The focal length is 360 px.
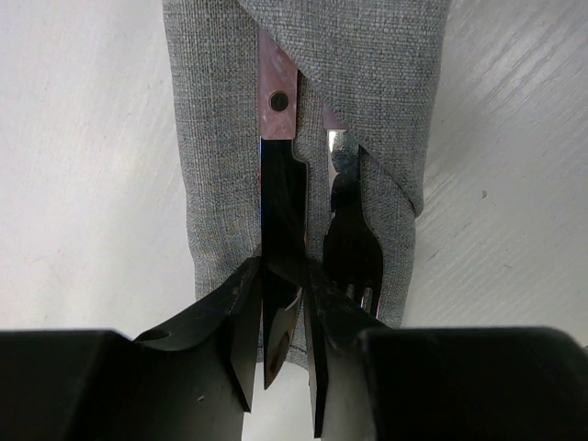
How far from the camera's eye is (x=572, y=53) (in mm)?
106

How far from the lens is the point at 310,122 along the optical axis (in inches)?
4.66

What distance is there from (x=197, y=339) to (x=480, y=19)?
0.389ft

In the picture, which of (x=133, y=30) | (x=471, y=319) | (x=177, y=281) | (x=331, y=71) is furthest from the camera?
(x=177, y=281)

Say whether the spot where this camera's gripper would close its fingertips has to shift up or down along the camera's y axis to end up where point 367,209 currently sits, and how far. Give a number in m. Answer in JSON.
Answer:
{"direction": "up", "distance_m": 0.022}

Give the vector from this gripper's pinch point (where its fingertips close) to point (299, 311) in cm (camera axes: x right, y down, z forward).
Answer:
(0.7, 2.0, 0.3)

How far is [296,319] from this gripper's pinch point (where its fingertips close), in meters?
0.024

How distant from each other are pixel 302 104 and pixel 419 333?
0.097 m

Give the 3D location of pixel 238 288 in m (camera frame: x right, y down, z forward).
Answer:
(-0.017, 0.019, 0.106)

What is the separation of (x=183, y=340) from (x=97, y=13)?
4.96 inches

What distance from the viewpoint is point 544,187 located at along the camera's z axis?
124 mm

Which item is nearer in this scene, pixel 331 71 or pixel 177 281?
pixel 331 71

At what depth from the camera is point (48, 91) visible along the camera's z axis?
5.74 inches

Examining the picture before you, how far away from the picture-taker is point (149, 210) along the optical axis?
16.2 cm

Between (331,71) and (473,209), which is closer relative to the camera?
(331,71)

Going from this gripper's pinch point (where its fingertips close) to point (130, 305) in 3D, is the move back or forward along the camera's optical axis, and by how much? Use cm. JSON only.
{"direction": "forward", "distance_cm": 4.1}

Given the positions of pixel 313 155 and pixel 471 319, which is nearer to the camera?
pixel 313 155

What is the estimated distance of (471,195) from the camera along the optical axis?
0.130m

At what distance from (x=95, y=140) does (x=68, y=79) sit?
0.025 meters

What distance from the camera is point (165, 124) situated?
14.2 centimetres

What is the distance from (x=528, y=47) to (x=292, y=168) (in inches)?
3.20

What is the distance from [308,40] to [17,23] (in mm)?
116

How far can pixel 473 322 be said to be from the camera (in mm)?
153

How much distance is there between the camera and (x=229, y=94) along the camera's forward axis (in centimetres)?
11.6

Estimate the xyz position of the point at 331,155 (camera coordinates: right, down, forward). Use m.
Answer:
(0.012, -0.023, 0.121)

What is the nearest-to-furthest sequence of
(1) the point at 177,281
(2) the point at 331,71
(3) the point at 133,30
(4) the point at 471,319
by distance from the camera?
1. (2) the point at 331,71
2. (3) the point at 133,30
3. (4) the point at 471,319
4. (1) the point at 177,281

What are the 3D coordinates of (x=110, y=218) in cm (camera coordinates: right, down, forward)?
(-8.7, -0.4, 16.8)
